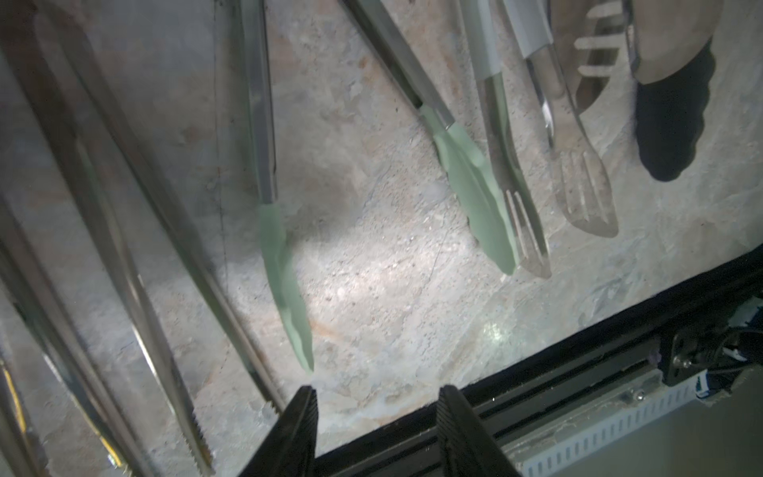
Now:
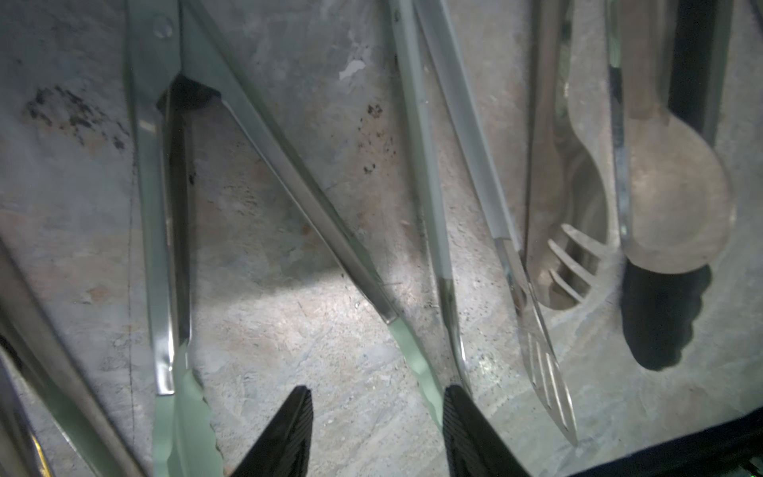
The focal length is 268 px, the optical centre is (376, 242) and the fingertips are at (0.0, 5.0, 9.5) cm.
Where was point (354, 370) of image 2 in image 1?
[412, 210]
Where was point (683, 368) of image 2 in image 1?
[694, 202]
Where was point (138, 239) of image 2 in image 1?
[222, 76]
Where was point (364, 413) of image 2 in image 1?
[423, 256]
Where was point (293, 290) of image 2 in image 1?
[356, 126]
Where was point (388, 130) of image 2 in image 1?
out of view
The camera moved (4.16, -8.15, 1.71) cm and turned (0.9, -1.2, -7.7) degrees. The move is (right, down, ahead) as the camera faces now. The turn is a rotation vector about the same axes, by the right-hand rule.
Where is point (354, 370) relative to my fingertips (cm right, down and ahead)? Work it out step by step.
Same point in image 1: (412, 210)
Lens distortion: small
Without the rotation = (412, 210) rotated by (-0.9, 1.2, 7.7) degrees = (421, 220)
Parallax in y = 220 - 370 = -150 px
Pixels from centre = 220 - 242 = -22 px
Depth = (focal length × move down - pixels from centre × move ahead) / parallax = (268 × (-8.15) - (-22) × 1.71) / (-150) = (-2184.2 - (-37.62)) / (-150) = -2146.58 / (-150) = 14.3 cm
Right of the camera ≈ -1.2 cm
Down from the camera ≈ 6.4 cm
From the fingertips = (right, down, depth) - fingertips = (-1.2, 6.4, 14.3) - (0.0, 5.0, 9.5) = (-1.2, 1.4, 4.8) cm
Between the fingers? no
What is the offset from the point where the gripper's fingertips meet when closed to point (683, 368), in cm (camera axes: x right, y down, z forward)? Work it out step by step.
Same point in image 1: (694, 202)
Lens distortion: small, but non-square pixels can throw off triangulation
Estimated depth ≈ 20.2 cm
Right of the camera ≈ 23.3 cm
Down from the camera ≈ 8.9 cm
From the fingertips = (right, down, depth) - fingertips = (23.3, 8.9, 20.2) - (0.0, 5.0, 9.5) = (23.3, 3.9, 10.7) cm
Between the fingers? no
